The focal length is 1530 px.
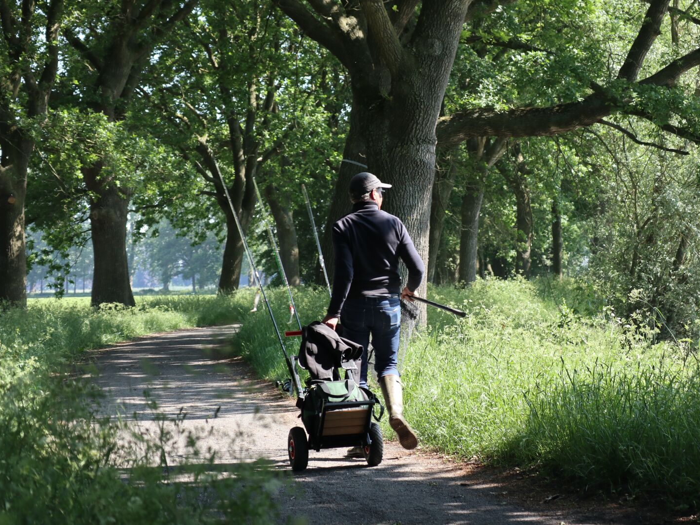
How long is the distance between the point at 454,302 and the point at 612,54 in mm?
8759

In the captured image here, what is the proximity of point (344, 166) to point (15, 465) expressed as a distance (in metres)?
18.1

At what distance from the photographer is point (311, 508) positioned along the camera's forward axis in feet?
32.7

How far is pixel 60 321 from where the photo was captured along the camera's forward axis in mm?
33789

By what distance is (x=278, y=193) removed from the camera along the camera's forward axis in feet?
207

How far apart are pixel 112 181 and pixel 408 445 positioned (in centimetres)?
3369

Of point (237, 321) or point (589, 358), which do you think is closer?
point (589, 358)

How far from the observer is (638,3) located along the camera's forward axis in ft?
135

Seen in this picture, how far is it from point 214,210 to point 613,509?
7079 centimetres

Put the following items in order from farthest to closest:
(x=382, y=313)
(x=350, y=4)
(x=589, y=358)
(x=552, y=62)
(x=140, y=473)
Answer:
(x=552, y=62) → (x=350, y=4) → (x=589, y=358) → (x=382, y=313) → (x=140, y=473)

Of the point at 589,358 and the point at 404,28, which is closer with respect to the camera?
the point at 589,358

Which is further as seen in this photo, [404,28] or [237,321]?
[237,321]

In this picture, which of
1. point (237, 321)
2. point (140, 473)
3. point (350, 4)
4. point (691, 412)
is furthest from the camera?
point (237, 321)

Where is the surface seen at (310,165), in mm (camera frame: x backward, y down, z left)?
(-56697, -3613, 1460)

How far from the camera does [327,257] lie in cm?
2658

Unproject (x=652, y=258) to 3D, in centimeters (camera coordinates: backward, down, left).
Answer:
(-3056, -9, -606)

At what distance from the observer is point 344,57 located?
24.4 metres

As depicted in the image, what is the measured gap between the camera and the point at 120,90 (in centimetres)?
4432

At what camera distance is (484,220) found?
79272 mm

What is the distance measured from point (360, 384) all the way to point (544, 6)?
23421 millimetres

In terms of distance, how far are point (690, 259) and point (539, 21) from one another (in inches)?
417

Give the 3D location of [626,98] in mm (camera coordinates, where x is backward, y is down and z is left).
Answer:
(-24053, -2589, -4363)

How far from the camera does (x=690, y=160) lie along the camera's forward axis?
3016cm
